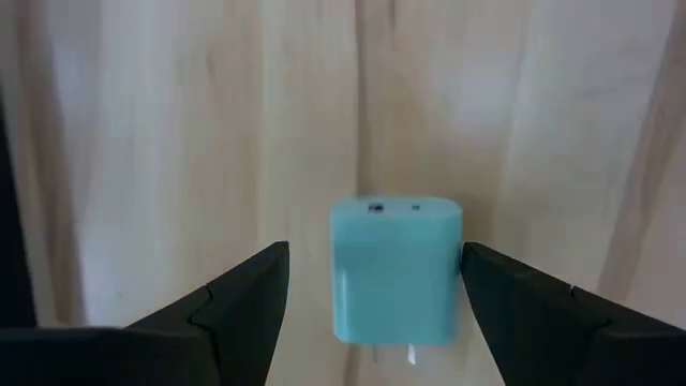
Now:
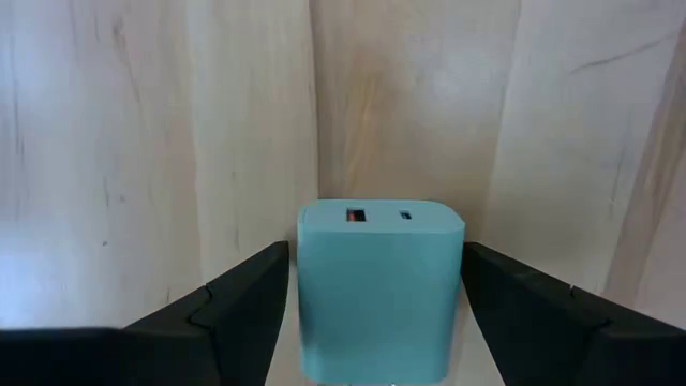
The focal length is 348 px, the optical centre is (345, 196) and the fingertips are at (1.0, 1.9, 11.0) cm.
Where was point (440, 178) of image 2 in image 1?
[457, 183]
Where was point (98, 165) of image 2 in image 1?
[183, 172]
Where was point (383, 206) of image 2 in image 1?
[402, 201]
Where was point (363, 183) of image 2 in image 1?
[394, 186]
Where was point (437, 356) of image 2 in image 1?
[442, 323]
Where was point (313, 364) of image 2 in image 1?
[344, 327]
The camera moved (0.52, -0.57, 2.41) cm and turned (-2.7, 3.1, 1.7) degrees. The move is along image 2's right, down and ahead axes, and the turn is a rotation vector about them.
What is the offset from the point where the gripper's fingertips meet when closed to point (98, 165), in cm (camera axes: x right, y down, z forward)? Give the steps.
In image 1: (183, 172)
Lens distortion: small
Corrected for the turn = (183, 172) rotated by (2.7, -3.1, -1.7) degrees = (158, 160)
Disparity in x = 158 - 98 = 60 px
Pixels from centre = 158 - 345 = -187 px
Depth = (focal length × move right - pixels from centre × move ahead) / disparity = (348 × 0.52 - (-187) × 2.41) / 60 = (180.96 - (-450.67)) / 60 = 631.63 / 60 = 10.5 cm
Right of the camera ≈ -7.6 cm
Down from the camera ≈ -0.9 cm
From the fingertips = (right, down, depth) - fingertips = (-7.6, -0.9, 10.5) - (1.0, 1.9, 11.0) = (-8.6, -2.8, -0.5) cm
Between the fingers? no
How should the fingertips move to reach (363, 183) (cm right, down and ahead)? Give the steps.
In image 1: (394, 186)
Lens distortion: small, but there's too little parallax to triangulate reliably
Depth by eye ≈ 10.6 cm
Right of the camera = (x - centre x) × depth / focal length = (363 - 345) × 10.6 / 348 = 0.5 cm
Down from the camera = (y - centre y) × depth / focal length = (183 - 196) × 10.6 / 348 = -0.4 cm
From the fingertips = (right, down, depth) - fingertips = (0.5, -0.4, 10.6) - (1.0, 1.9, 11.0) = (-0.5, -2.3, -0.4) cm
Between the fingers? no
